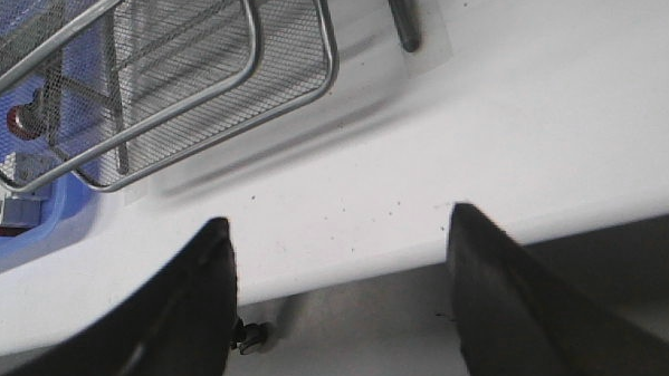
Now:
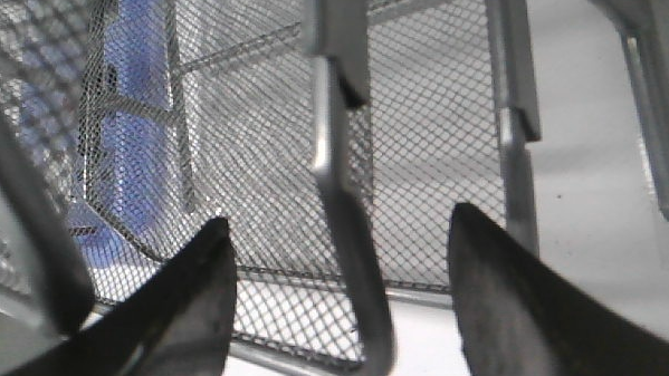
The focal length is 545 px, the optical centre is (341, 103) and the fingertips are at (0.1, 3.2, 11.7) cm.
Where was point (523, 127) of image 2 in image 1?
out of view
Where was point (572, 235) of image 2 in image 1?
[369, 81]
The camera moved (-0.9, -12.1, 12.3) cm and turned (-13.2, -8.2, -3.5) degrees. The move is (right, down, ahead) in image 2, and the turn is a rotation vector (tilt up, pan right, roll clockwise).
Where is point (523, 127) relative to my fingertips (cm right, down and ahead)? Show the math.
Match in image 1: out of view, so can't triangulate
Depth by eye: about 12.3 cm
Right of the camera = (x - centre x) * depth / focal length = (523 - 341) * 12.3 / 545 = 4.1 cm
Down from the camera = (y - centre y) * depth / focal length = (127 - 103) * 12.3 / 545 = 0.5 cm
From the fingertips = (right, down, depth) - fingertips = (4.1, 0.5, 12.3) - (0.1, 3.2, 11.7) = (4.0, -2.7, 0.6) cm
Would the fingertips close on that exact spot? no
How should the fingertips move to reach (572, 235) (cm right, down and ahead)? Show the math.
Match in image 1: (369, 81)
Lens distortion: small
Without the rotation = (369, 81) rotated by (13.2, 8.2, 3.5) degrees = (457, -46)
Parallax in y = -46 - 235 = -281 px
Pixels from centre = -46 - 103 = -149 px
Depth = (focal length * move down - pixels from centre * move ahead) / parallax = (545 * (-12.1) - (-149) * 12.3) / (-281) = (-6594.5 - (-1832.7)) / (-281) = -4761.8 / (-281) = 16.9 cm
Right of the camera = (x - centre x) * depth / focal length = (572 - 341) * 16.9 / 545 = 7.2 cm
Down from the camera = (y - centre y) * depth / focal length = (235 - 103) * 16.9 / 545 = 4.1 cm
From the fingertips = (right, down, depth) - fingertips = (7.2, 4.1, 16.9) - (0.1, 3.2, 11.7) = (7.1, 0.9, 5.2) cm
Would the fingertips close on that exact spot? no
